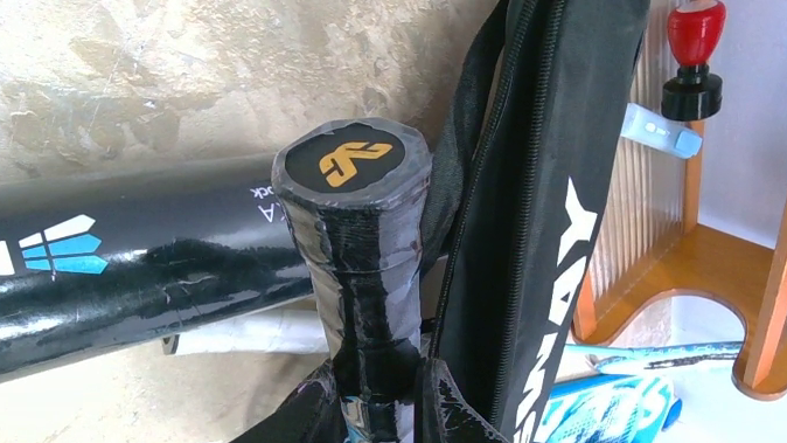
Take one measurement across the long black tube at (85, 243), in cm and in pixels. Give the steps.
Real size: about 5.9 cm
Opposite edges: (68, 178), (114, 348)
Apparent size = sqrt((114 - 68)^2 + (348 - 178)^2) = 176 px
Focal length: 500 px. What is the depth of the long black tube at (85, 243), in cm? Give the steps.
Distance from the camera = focal length * real size / apparent size = 500 * 5.9 / 176 = 16.8 cm
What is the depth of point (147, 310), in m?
0.174
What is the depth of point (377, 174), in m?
0.097
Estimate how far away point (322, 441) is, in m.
0.086
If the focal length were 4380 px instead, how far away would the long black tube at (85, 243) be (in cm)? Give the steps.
Distance from the camera = focal length * real size / apparent size = 4380 * 5.9 / 176 = 146.8 cm
